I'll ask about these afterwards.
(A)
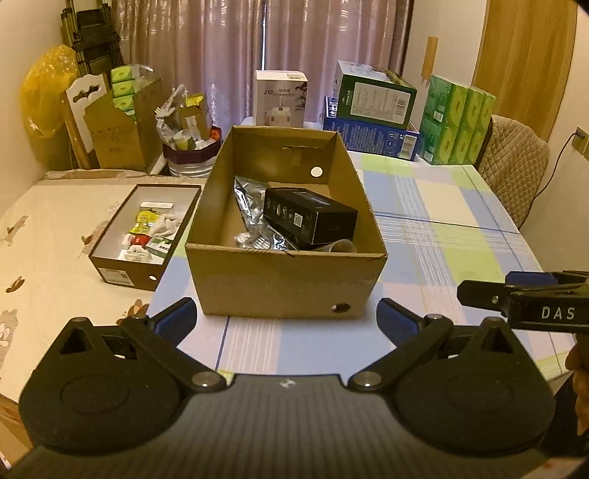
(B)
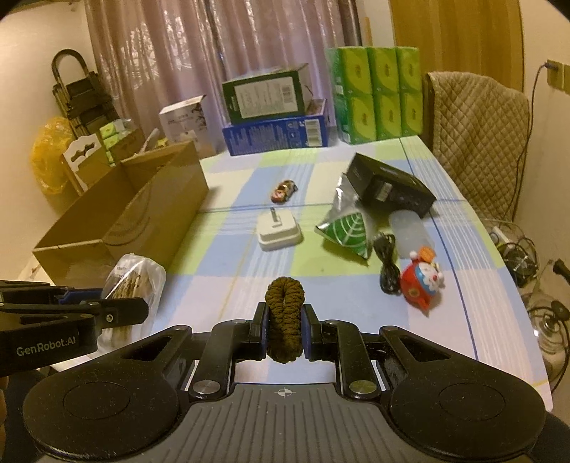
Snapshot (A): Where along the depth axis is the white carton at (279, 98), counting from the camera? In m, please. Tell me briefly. Somewhere near 0.660 m.
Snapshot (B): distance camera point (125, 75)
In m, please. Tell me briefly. 1.426 m from the camera.
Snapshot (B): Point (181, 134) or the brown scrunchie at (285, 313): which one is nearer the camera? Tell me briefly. That would be the brown scrunchie at (285, 313).
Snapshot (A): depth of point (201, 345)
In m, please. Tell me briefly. It's about 0.314 m away.
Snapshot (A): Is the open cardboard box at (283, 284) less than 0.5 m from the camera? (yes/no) yes
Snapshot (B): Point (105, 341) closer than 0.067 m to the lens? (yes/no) no
